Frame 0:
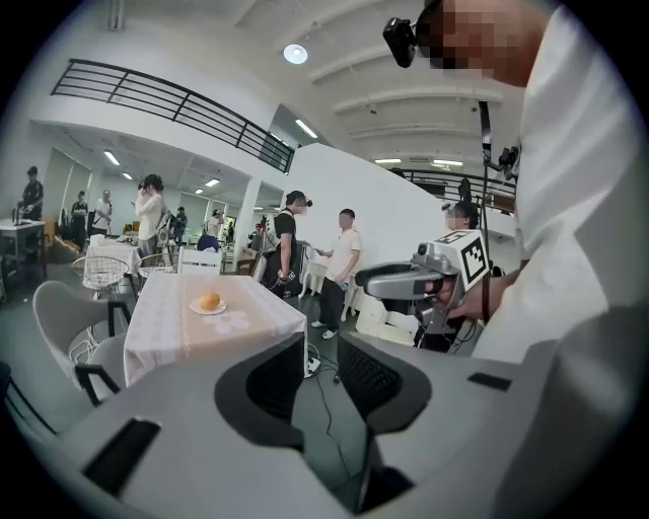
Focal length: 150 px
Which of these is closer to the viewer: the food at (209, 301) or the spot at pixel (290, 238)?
the food at (209, 301)
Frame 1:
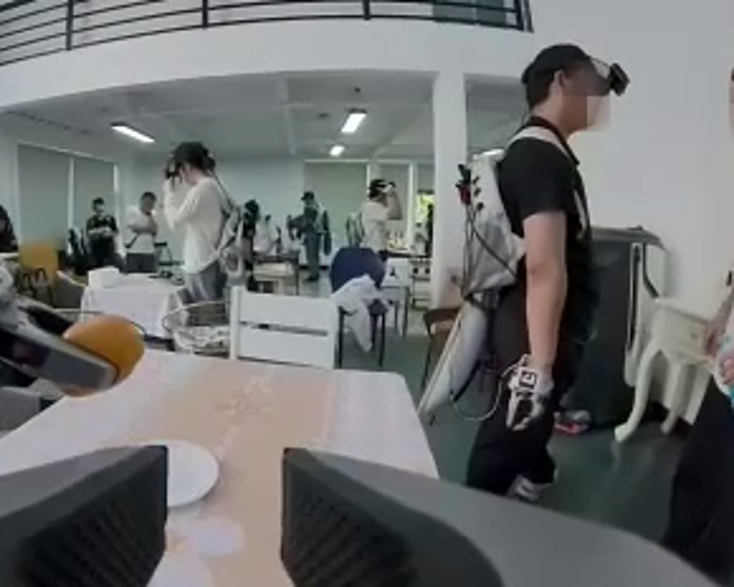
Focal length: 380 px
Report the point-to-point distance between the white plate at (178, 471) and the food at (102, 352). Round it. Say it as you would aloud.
twenty-nine centimetres
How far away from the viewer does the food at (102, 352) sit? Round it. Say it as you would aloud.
twenty-eight centimetres
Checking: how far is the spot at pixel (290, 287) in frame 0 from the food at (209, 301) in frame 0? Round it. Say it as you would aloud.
two hundred twenty-nine centimetres
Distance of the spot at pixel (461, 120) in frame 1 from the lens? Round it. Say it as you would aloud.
three hundred thirty-two centimetres
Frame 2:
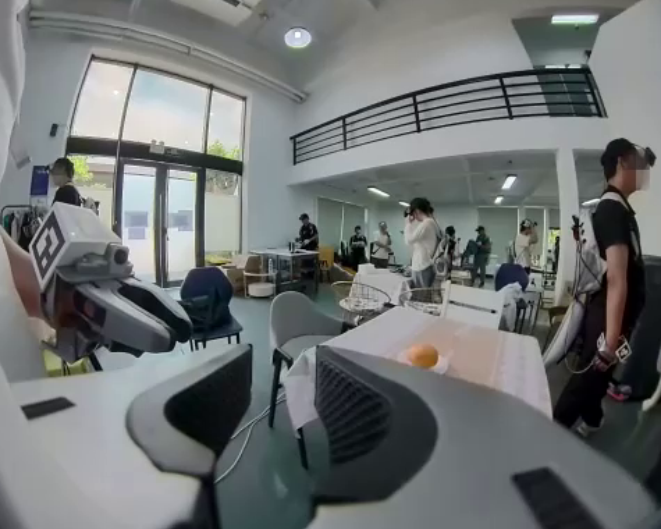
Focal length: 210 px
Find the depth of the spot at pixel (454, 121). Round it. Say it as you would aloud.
two hundred eighty centimetres
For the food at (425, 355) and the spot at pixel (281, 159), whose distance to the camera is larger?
the spot at pixel (281, 159)
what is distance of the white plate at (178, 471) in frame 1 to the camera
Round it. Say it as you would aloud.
forty-eight centimetres
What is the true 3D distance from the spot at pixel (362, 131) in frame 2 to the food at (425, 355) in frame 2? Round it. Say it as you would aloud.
four hundred thirty-seven centimetres
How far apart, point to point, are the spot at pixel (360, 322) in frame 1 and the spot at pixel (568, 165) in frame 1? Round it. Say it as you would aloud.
one hundred ninety-seven centimetres
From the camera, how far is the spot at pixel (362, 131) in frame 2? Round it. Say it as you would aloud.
three hundred eighty centimetres
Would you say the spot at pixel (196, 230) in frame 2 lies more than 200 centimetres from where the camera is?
yes
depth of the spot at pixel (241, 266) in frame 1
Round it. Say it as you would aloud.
one hundred ninety-nine centimetres
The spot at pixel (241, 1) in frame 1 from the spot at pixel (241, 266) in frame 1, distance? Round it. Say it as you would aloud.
two hundred seventy-four centimetres
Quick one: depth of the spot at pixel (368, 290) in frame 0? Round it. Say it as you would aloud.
eighteen centimetres
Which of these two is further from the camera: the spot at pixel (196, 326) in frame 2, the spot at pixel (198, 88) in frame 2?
the spot at pixel (198, 88) in frame 2
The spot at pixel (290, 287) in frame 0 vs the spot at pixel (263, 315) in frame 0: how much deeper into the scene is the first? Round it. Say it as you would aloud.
two hundred fourteen centimetres
